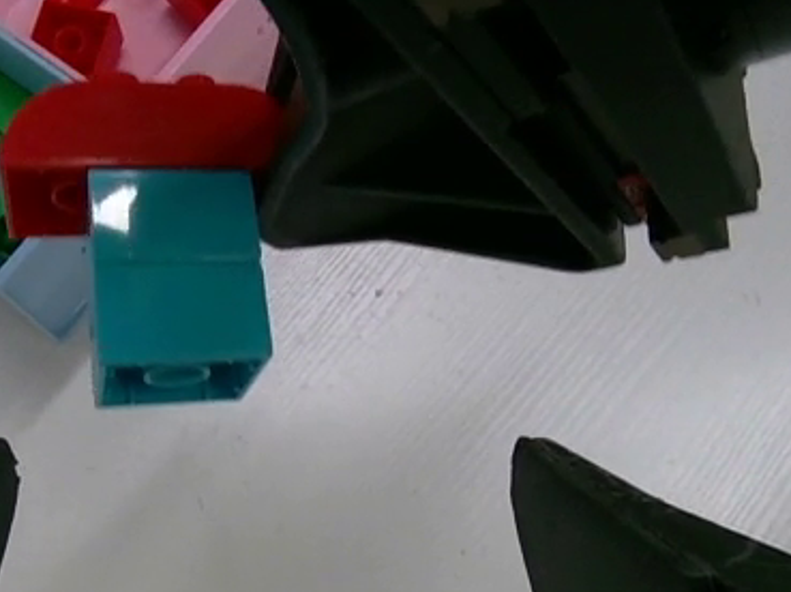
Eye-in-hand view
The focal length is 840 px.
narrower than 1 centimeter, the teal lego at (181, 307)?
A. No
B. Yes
A.
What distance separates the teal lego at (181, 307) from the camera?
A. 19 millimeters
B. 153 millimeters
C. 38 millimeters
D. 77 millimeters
B.
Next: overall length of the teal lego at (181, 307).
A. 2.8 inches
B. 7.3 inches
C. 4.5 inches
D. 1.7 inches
D.
